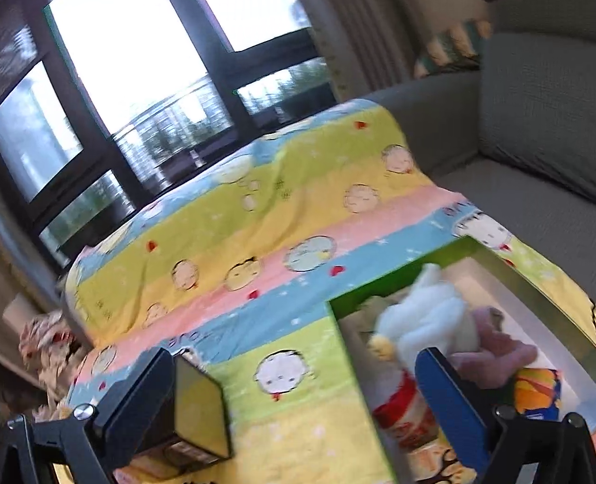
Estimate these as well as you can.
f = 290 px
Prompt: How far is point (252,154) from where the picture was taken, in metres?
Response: Point (252,154) appears at a camera distance of 0.674 metres.

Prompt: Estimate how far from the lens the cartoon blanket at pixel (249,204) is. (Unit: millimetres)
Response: The cartoon blanket at pixel (249,204) is at a depth of 622 millimetres.

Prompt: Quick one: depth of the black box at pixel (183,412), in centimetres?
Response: From the lens, the black box at pixel (183,412) is about 24.3 centimetres away.

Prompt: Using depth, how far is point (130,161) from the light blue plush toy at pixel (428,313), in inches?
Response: The actual distance between point (130,161) and the light blue plush toy at pixel (428,313) is close to 51.1 inches.

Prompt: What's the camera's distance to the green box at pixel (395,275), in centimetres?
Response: The z-distance from the camera to the green box at pixel (395,275) is 31.4 centimetres.

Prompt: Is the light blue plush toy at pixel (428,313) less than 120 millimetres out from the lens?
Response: nope

